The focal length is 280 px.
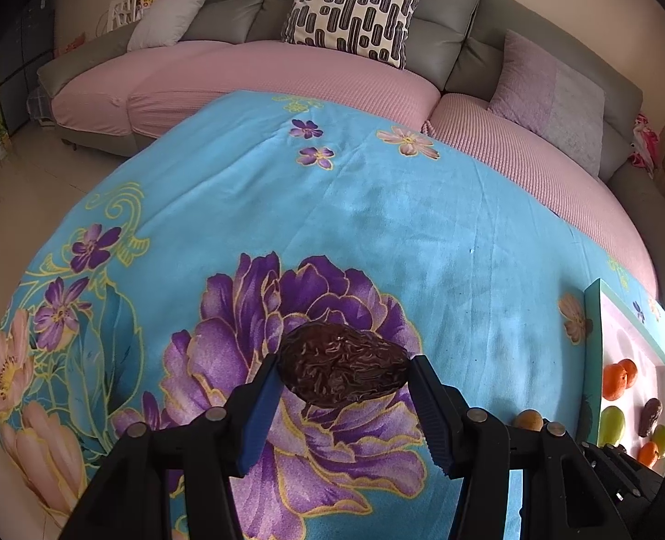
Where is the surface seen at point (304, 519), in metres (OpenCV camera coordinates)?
(-0.017, 0.136, 0.109)

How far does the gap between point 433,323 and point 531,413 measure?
0.105 m

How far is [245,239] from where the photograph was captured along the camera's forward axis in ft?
0.679

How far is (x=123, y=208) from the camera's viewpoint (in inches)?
7.78

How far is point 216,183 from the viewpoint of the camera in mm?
236

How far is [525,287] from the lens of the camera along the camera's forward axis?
234 mm

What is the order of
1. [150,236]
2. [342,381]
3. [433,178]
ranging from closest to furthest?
[342,381]
[150,236]
[433,178]

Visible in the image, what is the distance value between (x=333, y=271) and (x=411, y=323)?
0.067 meters

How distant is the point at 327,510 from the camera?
11.5 centimetres

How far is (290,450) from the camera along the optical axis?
0.429ft

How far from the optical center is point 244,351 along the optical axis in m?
0.160

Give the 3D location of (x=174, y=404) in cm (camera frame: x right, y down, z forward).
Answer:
(-9.4, 7.7, 13.3)

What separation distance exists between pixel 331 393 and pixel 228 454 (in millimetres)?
48

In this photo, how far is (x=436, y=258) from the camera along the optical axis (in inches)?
9.16

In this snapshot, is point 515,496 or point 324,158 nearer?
point 515,496

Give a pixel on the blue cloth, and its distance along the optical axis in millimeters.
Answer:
[384, 220], 248 millimeters

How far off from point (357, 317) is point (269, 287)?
63 millimetres

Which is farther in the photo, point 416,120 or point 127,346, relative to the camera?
point 416,120

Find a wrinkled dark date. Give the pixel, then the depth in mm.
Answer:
(341, 369), 101 mm
